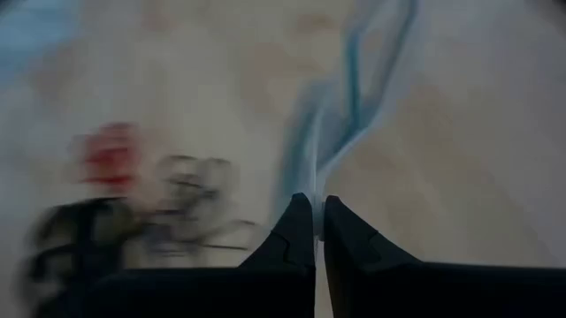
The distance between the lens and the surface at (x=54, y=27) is 0.425 metres.
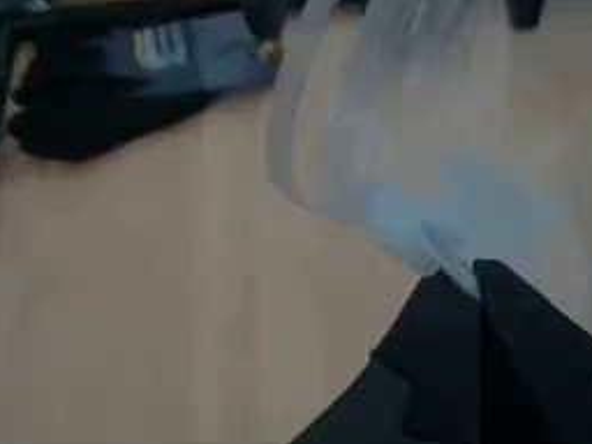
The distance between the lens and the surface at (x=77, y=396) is 0.534 metres.
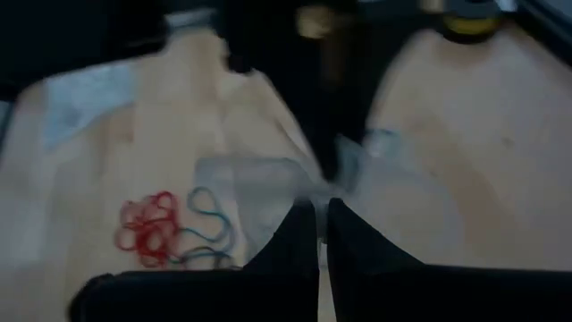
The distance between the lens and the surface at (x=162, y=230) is 0.309 metres.
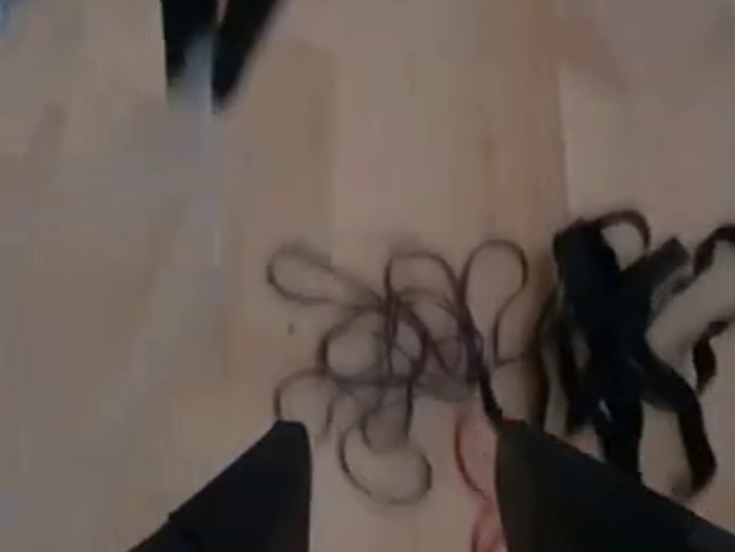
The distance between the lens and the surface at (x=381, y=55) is 0.415 metres.
